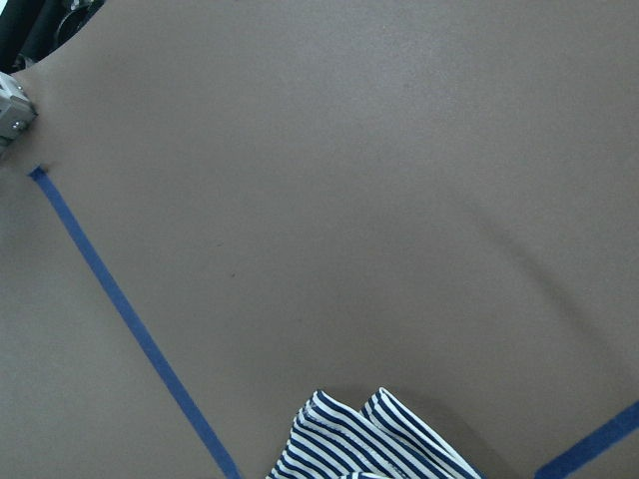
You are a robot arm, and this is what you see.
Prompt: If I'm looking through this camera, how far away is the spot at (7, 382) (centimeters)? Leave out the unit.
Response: 32.3

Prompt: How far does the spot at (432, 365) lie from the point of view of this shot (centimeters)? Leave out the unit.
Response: 24.6

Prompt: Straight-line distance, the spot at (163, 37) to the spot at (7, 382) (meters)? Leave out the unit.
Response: 0.263

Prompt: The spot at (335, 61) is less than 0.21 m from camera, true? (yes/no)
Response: no

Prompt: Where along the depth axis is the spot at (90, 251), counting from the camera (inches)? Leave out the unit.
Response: 12.3

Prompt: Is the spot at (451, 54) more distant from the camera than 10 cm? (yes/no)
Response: yes

